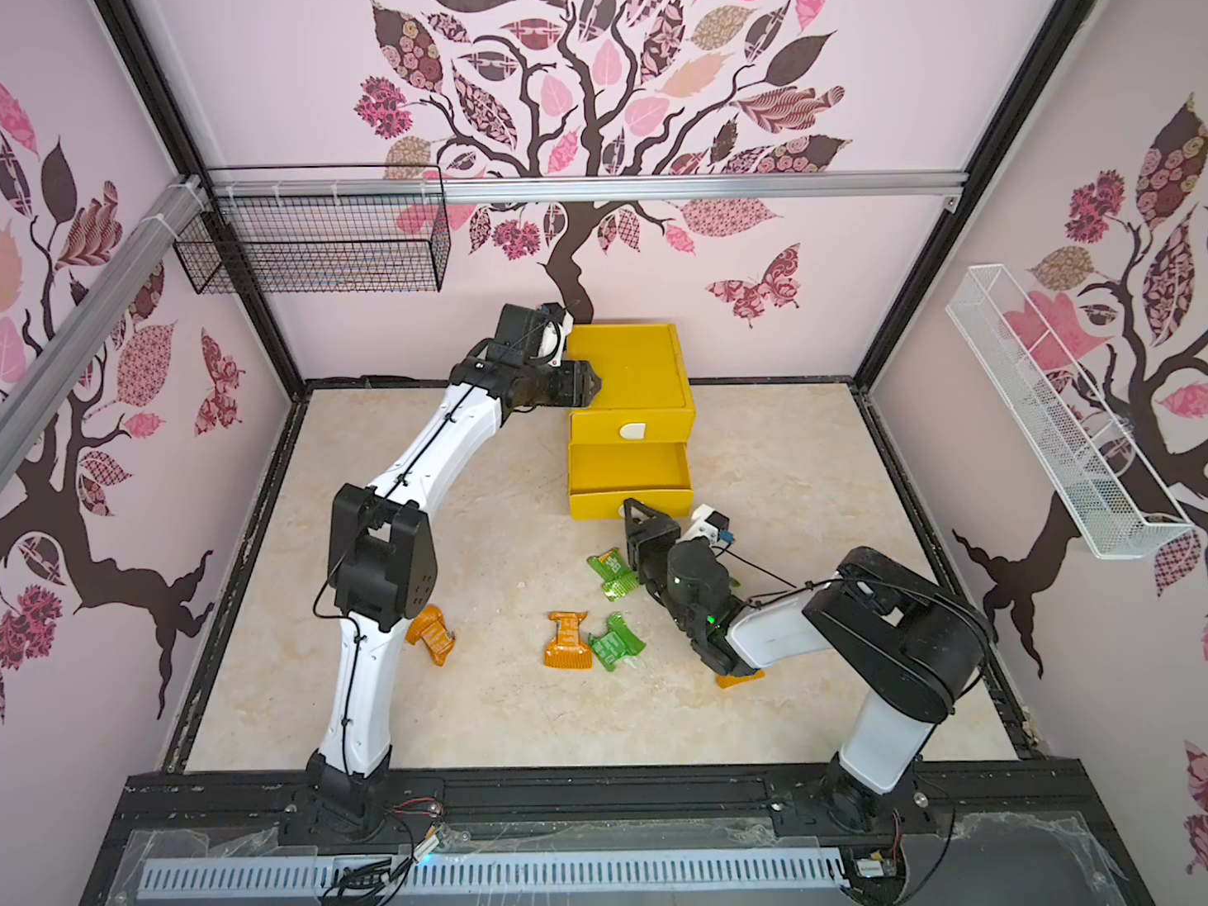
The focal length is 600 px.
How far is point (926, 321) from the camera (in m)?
1.10
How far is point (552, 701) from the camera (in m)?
0.84
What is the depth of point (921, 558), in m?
0.98
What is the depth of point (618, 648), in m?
0.87
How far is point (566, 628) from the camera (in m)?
0.89
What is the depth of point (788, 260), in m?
1.08
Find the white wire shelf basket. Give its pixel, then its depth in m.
(1024, 376), 0.858 m
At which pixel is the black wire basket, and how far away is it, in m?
(227, 244), 0.997 m
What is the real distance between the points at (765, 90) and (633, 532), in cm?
66.1
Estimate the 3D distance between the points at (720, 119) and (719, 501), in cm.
61.8
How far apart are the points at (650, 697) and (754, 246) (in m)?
0.77
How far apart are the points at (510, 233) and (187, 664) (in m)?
0.86
